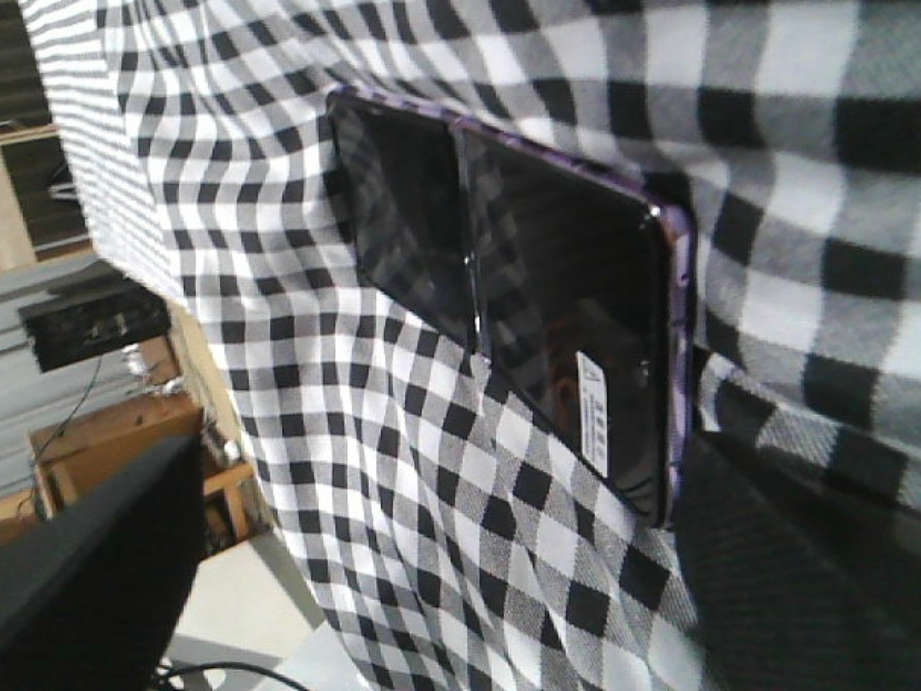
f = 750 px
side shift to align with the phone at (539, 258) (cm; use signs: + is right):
2.3
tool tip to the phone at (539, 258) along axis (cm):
7.0
